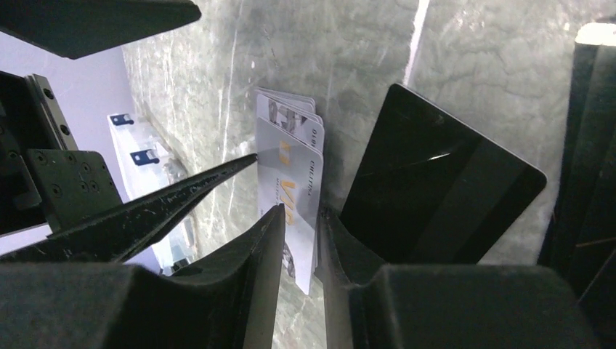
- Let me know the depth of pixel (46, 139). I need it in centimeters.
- 15.6 cm
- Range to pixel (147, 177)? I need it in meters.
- 0.332 m
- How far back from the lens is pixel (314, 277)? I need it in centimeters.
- 18.0 cm
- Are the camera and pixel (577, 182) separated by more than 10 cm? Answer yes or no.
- no
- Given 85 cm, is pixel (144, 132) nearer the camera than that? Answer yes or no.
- yes
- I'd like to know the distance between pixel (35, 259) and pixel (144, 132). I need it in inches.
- 13.6 in
